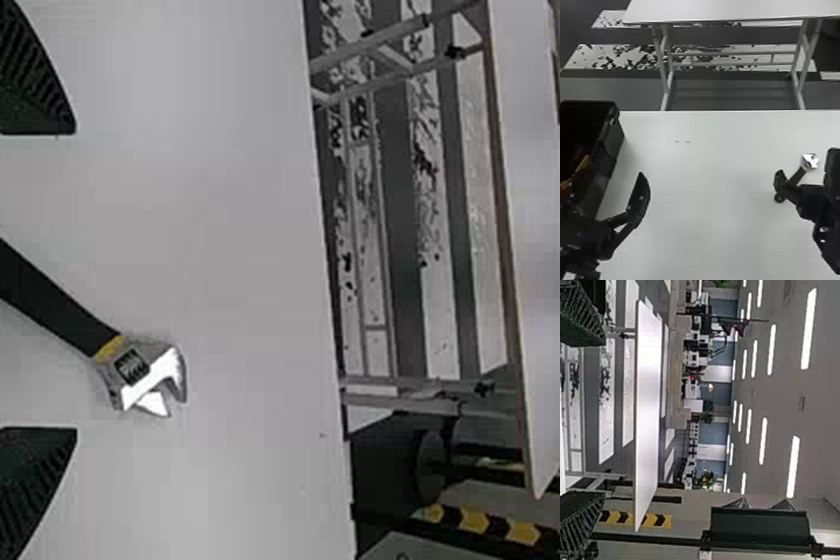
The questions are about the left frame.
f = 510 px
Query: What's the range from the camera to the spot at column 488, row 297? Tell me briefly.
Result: The distance from the camera to the spot at column 488, row 297 is 319.3 centimeters.
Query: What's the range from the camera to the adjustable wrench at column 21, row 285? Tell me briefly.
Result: The distance from the camera to the adjustable wrench at column 21, row 285 is 24.5 centimeters.
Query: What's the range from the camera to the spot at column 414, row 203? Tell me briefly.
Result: The distance from the camera to the spot at column 414, row 203 is 244.7 centimeters.
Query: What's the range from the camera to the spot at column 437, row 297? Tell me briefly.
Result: The distance from the camera to the spot at column 437, row 297 is 257.8 centimeters.
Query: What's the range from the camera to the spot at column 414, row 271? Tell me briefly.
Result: The distance from the camera to the spot at column 414, row 271 is 239.1 centimeters.
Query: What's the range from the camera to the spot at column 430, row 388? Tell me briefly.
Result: The distance from the camera to the spot at column 430, row 388 is 150.6 centimeters.
